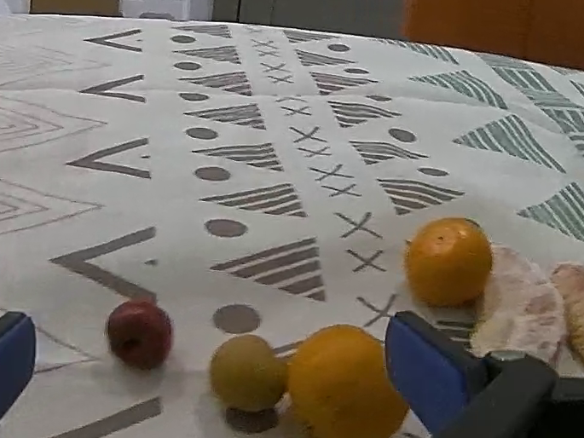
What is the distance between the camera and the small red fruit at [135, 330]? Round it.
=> I'd estimate 22 cm.
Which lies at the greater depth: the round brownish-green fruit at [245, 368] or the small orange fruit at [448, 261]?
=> The small orange fruit is the farther one.
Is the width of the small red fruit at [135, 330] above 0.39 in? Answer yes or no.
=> yes
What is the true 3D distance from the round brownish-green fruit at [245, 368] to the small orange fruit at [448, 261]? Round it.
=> About 10 cm apart.
